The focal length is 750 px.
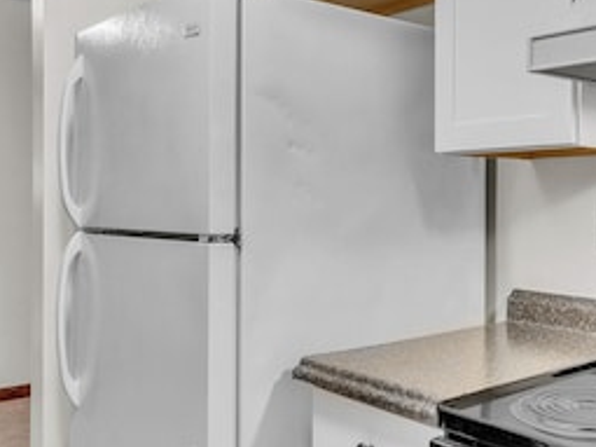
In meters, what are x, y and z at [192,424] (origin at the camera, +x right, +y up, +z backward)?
(-0.20, -0.41, -1.64)

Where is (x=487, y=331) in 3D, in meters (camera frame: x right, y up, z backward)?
(0.50, -0.28, -1.92)

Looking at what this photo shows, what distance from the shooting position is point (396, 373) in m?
1.48

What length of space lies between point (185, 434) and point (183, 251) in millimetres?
380

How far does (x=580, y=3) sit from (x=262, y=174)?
0.74 meters

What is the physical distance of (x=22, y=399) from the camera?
5.37m

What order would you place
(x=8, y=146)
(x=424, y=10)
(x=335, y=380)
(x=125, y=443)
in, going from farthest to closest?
(x=8, y=146)
(x=424, y=10)
(x=125, y=443)
(x=335, y=380)

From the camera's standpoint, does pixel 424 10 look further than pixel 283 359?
Yes

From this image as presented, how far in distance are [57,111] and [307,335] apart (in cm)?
105

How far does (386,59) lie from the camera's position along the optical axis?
1828 mm

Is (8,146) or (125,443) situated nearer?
(125,443)

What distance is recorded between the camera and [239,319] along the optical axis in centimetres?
162

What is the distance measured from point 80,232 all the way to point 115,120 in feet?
1.16

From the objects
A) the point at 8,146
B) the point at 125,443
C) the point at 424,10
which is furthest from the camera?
the point at 8,146

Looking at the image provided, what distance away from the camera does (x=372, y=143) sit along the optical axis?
5.92ft

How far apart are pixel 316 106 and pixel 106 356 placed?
82 cm

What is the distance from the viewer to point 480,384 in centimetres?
136

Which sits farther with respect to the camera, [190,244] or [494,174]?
[494,174]

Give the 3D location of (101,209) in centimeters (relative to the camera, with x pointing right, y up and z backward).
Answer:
(-47, 4, -205)

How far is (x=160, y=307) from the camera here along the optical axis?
1.76 meters

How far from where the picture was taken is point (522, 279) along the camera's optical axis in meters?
2.00

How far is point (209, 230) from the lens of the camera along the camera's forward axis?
1.60 meters

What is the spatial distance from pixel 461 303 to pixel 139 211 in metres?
0.83
